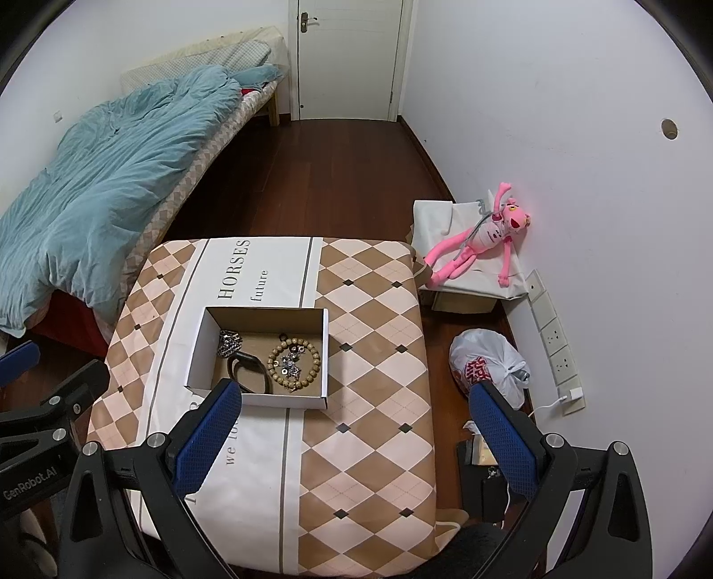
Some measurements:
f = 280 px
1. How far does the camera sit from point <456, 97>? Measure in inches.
The depth is 40.0 inches.
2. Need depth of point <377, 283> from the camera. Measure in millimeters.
I'd say 476 millimeters.
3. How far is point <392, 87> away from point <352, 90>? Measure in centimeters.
I get 34.3 centimeters.
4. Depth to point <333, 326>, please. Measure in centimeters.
Close to 42.5 centimeters.
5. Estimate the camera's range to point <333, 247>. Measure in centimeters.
About 51.8 centimeters from the camera.
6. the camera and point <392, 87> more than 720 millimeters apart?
Yes.
